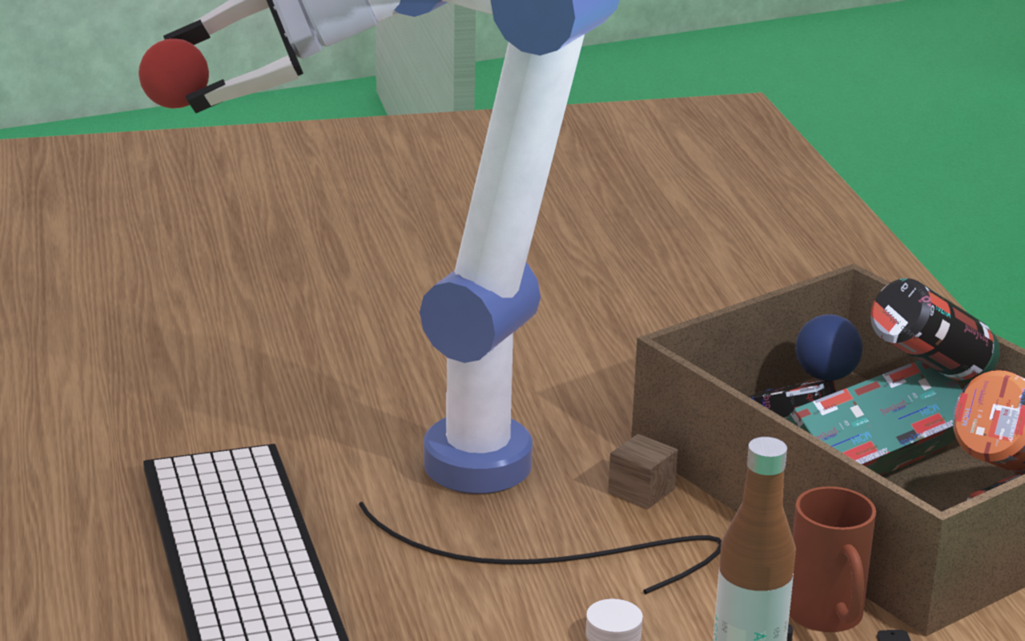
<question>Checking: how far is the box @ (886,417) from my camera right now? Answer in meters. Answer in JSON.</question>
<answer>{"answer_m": 1.95}</answer>
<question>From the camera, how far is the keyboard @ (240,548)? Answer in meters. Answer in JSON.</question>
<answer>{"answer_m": 1.84}</answer>
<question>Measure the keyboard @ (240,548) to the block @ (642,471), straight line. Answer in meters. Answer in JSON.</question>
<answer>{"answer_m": 0.38}</answer>
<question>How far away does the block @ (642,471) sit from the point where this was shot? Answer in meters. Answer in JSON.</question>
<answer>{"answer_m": 1.92}</answer>
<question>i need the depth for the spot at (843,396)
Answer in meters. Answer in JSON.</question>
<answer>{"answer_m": 1.94}</answer>
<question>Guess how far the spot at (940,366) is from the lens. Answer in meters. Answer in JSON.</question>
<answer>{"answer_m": 1.95}</answer>
